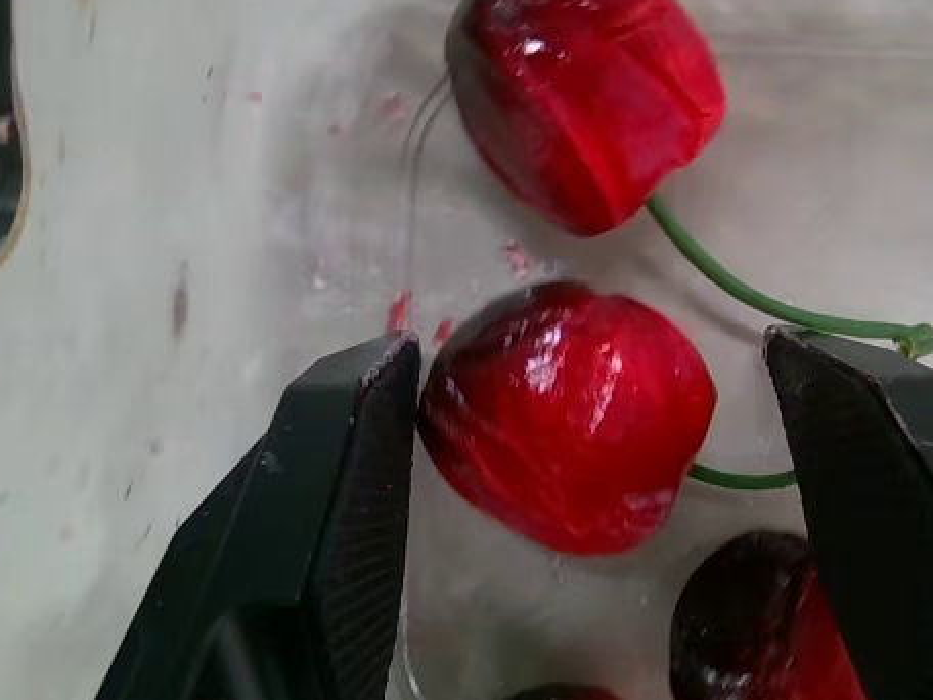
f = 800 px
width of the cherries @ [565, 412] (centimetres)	3.2
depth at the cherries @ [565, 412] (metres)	0.081
